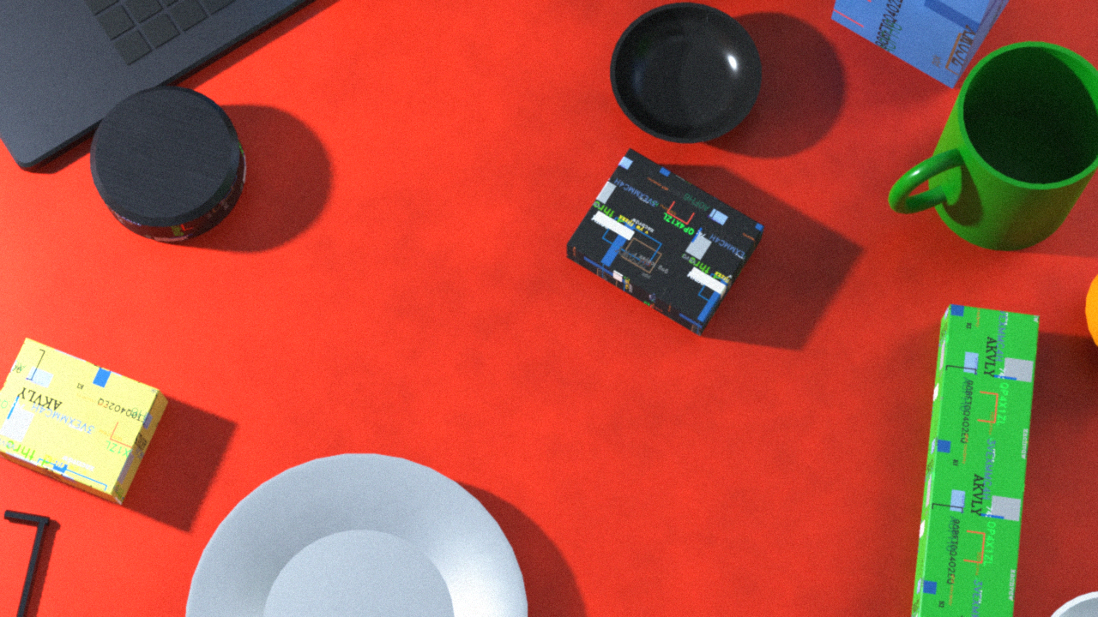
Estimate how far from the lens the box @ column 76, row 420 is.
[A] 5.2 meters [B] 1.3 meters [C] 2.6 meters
B

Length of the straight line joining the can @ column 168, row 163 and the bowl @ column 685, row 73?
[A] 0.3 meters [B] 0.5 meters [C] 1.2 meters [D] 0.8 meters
A

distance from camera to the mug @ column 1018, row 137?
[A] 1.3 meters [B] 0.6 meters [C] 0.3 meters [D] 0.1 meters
A

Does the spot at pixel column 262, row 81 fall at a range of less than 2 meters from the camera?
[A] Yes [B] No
A

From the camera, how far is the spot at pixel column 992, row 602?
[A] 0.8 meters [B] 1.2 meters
B

